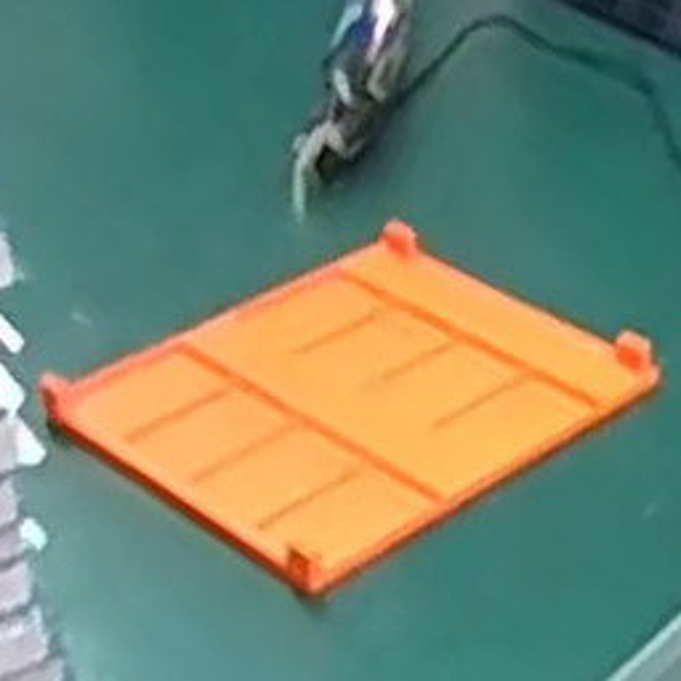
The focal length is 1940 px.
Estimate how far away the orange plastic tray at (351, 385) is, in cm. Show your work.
Edge pixels: (38, 388), (660, 370)
True size ≈ 26.2 cm
Size in pixels = √((660 − 38)² + (388 − 370)²) = 622 px
Depth = focal length × true size / size in pixels = 1940 × 26.2 / 622 = 81.7 cm
